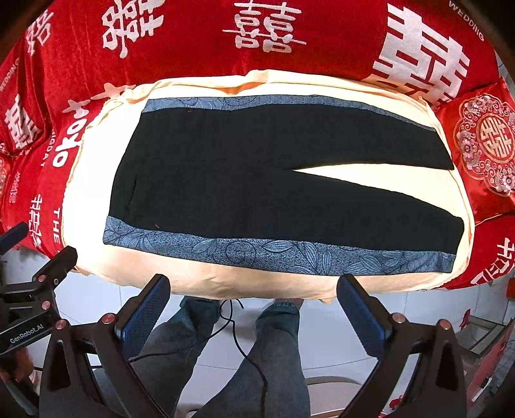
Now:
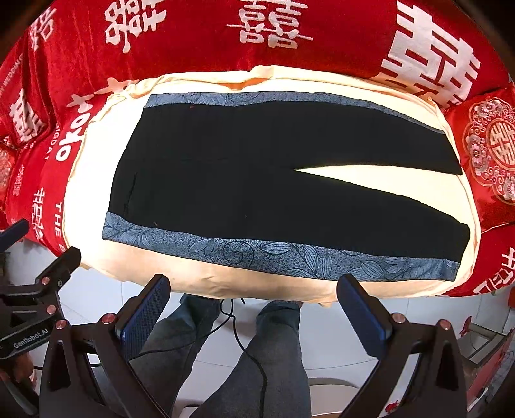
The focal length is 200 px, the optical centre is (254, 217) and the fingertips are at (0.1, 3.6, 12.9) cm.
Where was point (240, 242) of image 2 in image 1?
[242, 242]
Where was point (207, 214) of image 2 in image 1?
[208, 215]
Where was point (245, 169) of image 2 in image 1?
[244, 170]
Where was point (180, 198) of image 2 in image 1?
[181, 201]
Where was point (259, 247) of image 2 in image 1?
[260, 246]
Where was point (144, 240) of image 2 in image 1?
[147, 243]
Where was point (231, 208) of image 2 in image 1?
[232, 209]
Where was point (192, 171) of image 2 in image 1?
[192, 173]
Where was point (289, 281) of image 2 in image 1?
[290, 278]
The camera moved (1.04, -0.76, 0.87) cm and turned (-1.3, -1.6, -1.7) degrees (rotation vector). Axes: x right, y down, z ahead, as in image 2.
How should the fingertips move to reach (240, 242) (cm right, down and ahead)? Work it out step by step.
Match in image 1: (242, 242)
Lens distortion: small
Without the rotation = (242, 242) rotated by (1.3, 1.6, 1.7) degrees = (247, 237)
Disparity in x = 247 - 240 = 7 px, too small to triangulate
Estimated depth ≈ 30.5 cm
Right of the camera = (x - centre x) × depth / focal length = (240 - 254) × 30.5 / 200 = -2.1 cm
Down from the camera = (y - centre y) × depth / focal length = (242 - 217) × 30.5 / 200 = 3.8 cm
Offset = (right, down, depth) - fingertips = (-2.1, 3.8, 30.5) - (0.1, 3.6, 12.9) = (-2.2, 0.2, 17.6) cm
If I closed now, would that point be between the fingertips? no
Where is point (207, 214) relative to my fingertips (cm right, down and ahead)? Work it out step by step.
Match in image 1: (208, 215)
Lens distortion: small
Without the rotation = (208, 215) rotated by (1.3, 1.6, 1.7) degrees = (214, 209)
Disparity in x = 214 - 207 = 7 px, too small to triangulate
Estimated depth ≈ 31.3 cm
Right of the camera = (x - centre x) × depth / focal length = (207 - 254) × 31.3 / 200 = -7.4 cm
Down from the camera = (y - centre y) × depth / focal length = (214 - 217) × 31.3 / 200 = -0.5 cm
Offset = (right, down, depth) - fingertips = (-7.4, -0.5, 31.3) - (0.1, 3.6, 12.9) = (-7.5, -4.1, 18.4) cm
If I closed now, would that point be between the fingertips? no
